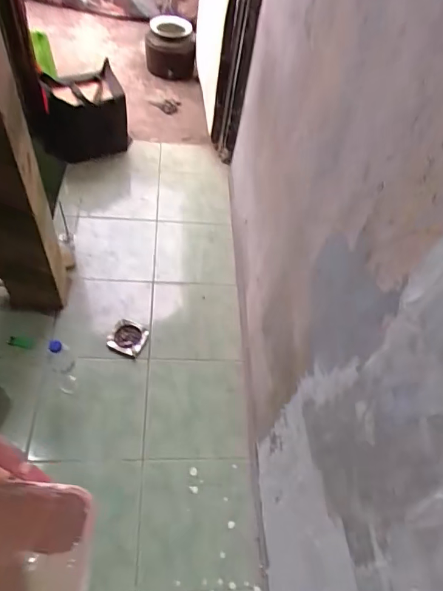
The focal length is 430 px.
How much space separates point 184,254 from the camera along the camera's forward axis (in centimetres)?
151.9

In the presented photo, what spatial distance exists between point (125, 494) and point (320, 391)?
652mm

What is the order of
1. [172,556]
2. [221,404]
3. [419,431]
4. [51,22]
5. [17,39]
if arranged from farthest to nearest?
1. [51,22]
2. [17,39]
3. [221,404]
4. [172,556]
5. [419,431]

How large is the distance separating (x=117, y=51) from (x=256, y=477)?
241.1 cm

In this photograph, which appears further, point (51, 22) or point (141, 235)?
point (51, 22)

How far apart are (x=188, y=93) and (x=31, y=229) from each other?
1279 millimetres

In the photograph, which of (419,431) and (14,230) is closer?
(419,431)

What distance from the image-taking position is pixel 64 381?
121.8cm

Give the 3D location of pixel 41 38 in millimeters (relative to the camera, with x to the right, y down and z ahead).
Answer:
(-725, -1035, 1714)

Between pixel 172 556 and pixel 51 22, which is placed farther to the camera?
pixel 51 22

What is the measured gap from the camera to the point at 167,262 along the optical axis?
4.933ft

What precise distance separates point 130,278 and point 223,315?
348mm

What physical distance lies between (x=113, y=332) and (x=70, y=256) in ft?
0.96

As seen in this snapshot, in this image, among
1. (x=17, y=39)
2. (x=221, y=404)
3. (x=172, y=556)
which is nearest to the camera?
(x=172, y=556)

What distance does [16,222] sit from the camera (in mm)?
1051

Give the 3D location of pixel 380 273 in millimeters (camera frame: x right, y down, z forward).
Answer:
(209, -28, 560)

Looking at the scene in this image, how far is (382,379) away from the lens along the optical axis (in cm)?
54.6

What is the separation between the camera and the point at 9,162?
0.92 m

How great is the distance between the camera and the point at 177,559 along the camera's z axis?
102.6cm

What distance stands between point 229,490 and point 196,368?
35.9 cm

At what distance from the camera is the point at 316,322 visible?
0.93m

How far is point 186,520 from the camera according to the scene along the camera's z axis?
1.08m

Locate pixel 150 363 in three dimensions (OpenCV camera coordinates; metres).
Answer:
(-0.217, 0.208, 1.308)
